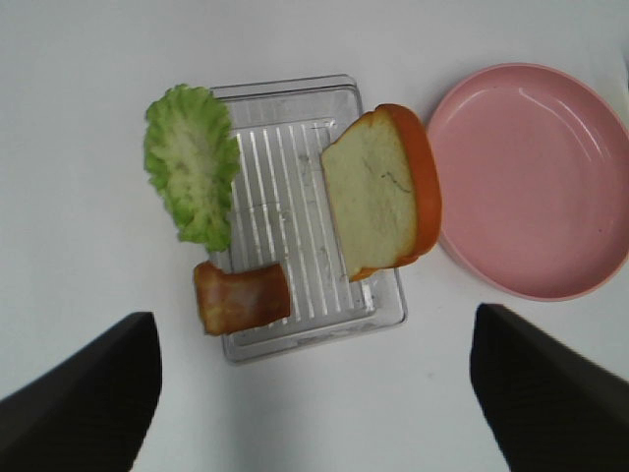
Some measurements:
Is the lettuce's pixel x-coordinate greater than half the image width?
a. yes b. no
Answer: b
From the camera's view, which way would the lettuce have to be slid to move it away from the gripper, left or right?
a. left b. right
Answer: a
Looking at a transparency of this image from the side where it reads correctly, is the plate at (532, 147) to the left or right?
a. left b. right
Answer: b
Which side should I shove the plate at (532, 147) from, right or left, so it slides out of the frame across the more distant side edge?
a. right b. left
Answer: a
